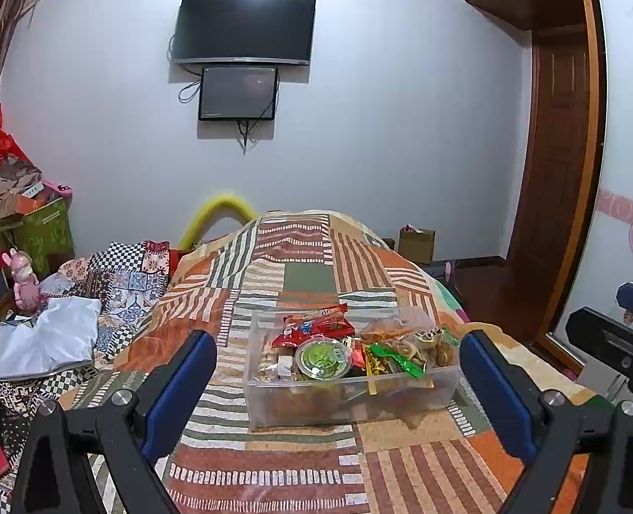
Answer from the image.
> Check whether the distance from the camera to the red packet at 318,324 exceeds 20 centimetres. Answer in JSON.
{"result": true}
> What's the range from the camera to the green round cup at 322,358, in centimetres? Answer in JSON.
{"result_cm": 31.0}
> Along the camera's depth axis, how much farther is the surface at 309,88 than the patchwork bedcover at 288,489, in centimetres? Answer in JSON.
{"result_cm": 126.2}
